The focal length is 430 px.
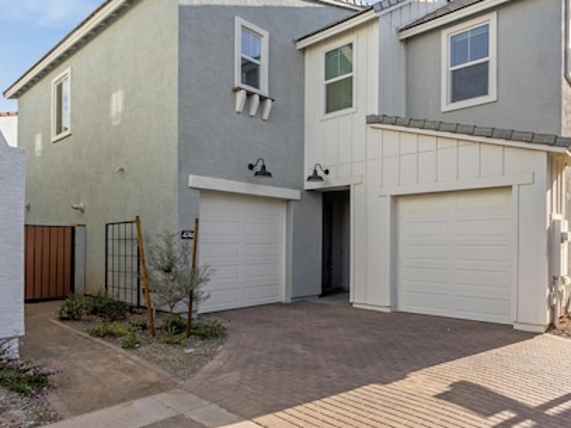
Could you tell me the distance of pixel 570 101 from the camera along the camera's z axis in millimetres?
8913

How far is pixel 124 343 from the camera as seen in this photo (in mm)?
6720

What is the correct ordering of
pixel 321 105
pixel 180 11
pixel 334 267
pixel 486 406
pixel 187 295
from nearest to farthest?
1. pixel 486 406
2. pixel 187 295
3. pixel 180 11
4. pixel 321 105
5. pixel 334 267

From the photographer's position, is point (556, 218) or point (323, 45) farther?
point (323, 45)

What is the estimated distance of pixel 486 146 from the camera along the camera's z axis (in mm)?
7941

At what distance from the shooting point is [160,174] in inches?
377

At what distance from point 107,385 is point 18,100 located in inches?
617

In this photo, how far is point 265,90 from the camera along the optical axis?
35.1 feet

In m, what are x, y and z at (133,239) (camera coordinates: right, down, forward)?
(-3.41, 0.60, 10.29)

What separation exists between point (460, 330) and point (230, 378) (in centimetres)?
438

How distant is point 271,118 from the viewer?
10.8 meters

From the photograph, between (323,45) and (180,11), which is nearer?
(180,11)

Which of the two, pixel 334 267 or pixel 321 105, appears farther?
pixel 334 267

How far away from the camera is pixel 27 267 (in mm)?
11569

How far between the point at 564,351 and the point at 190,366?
214 inches

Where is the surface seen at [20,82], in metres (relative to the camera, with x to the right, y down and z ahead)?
(-9.02, -4.49, 16.18)

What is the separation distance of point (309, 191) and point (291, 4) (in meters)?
4.87

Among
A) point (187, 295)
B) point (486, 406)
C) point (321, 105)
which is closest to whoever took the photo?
point (486, 406)

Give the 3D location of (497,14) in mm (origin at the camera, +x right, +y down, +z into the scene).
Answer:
(4694, -4387, 9327)

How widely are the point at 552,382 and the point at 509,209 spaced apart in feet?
12.3

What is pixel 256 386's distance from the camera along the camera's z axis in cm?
491

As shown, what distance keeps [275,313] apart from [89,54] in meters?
9.01

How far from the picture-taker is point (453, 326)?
776cm
